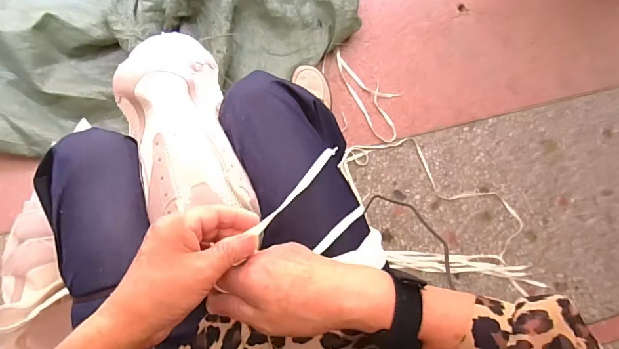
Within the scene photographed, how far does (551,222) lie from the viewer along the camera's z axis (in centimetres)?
97.0

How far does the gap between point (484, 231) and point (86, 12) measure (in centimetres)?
103.5

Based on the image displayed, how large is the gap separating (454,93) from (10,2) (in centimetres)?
99.8

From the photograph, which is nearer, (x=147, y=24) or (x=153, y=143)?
(x=153, y=143)

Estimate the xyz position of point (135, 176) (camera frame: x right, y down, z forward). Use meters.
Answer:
(-0.179, 0.002, 0.405)

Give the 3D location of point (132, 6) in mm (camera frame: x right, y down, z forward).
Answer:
(-378, -358, 841)

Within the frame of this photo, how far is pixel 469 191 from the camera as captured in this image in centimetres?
95.4

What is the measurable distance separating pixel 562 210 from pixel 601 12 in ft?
1.694

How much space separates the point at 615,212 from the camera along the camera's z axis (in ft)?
3.275

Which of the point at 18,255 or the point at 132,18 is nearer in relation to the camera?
the point at 18,255

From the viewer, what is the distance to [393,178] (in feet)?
3.058

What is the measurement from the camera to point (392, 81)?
3.130ft

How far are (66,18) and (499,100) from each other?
3.270 ft

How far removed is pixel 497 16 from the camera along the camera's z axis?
99.2cm

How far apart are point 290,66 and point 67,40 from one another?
0.473 meters

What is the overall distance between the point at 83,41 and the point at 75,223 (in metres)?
0.615

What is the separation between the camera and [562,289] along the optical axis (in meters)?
0.974

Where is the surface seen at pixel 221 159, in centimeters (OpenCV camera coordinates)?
(-8.9, -1.6, 39.7)

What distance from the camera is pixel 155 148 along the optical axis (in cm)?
39.0

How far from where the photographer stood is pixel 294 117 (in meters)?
0.439

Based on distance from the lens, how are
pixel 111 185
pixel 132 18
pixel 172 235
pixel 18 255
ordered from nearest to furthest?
pixel 172 235 < pixel 111 185 < pixel 18 255 < pixel 132 18

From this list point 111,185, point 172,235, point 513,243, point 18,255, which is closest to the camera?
point 172,235

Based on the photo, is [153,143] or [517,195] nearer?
[153,143]
